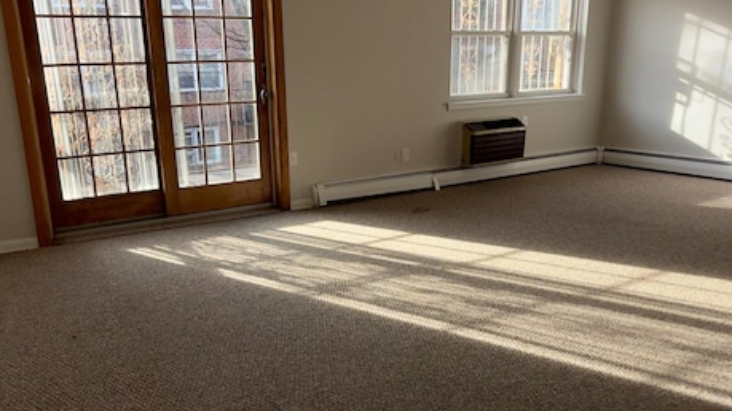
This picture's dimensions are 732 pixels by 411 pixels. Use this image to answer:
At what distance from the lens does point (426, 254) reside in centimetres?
345

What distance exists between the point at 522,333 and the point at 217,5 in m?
3.19

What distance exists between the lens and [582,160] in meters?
6.33

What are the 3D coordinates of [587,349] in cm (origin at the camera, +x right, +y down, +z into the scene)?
(93, 61, 232)

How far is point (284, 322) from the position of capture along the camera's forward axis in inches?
97.7

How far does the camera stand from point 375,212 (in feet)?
14.5

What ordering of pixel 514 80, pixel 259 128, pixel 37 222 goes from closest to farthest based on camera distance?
pixel 37 222 < pixel 259 128 < pixel 514 80

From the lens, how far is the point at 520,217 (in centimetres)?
429

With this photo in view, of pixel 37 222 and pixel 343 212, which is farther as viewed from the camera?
pixel 343 212

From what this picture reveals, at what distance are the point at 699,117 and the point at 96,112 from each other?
565 centimetres

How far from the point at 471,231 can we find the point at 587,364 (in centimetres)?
177

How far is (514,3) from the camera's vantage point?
5484 millimetres

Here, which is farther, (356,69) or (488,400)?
(356,69)

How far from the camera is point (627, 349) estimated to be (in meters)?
2.33

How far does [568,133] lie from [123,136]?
4755 mm

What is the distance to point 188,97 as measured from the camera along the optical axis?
3976 mm

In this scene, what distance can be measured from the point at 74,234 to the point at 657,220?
14.3ft

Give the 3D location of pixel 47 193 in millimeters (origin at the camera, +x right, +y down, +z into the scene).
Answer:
(-2254, -84, 3499)

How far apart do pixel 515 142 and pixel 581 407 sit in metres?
3.94

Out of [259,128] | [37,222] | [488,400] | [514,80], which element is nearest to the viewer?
[488,400]

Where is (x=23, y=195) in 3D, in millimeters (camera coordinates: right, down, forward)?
(-2351, -70, 3379)

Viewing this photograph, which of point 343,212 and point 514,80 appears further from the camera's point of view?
point 514,80

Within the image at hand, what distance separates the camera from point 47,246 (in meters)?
3.48
